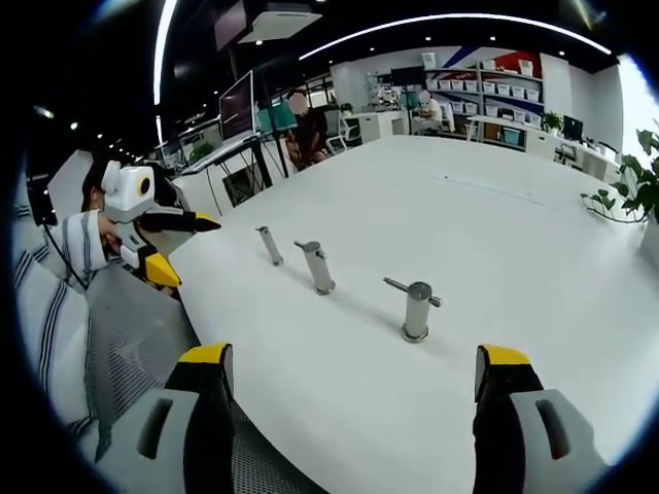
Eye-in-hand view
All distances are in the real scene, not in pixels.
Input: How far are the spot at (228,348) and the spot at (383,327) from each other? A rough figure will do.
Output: 16 centimeters
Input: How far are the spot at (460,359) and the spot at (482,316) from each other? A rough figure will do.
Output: 6 centimeters
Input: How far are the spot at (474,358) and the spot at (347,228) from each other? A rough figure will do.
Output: 27 centimeters
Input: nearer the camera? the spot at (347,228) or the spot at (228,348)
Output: the spot at (228,348)
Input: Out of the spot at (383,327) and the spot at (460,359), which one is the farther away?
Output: the spot at (383,327)
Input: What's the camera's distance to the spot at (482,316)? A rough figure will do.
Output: 19 centimeters
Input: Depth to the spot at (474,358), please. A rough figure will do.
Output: 16 centimeters
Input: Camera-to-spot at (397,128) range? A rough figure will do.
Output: 340 centimeters
